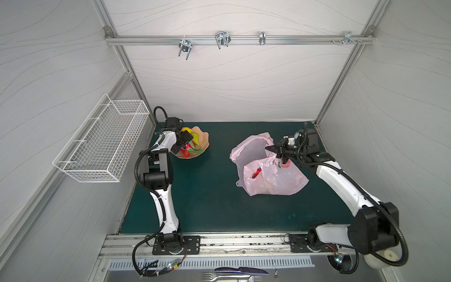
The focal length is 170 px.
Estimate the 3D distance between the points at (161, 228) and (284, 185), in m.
0.53
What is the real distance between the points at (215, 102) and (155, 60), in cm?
41.1
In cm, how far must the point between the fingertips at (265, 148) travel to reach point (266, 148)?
1.2
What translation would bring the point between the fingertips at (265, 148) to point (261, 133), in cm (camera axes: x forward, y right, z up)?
11.7, 0.3, 7.6
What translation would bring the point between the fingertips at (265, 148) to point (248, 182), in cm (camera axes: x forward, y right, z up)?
-0.6, -8.1, -15.8
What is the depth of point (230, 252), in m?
0.74
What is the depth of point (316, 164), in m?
0.58
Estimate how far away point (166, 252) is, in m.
0.73
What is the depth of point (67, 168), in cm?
56.4
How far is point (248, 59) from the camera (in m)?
0.92
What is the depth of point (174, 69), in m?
0.96
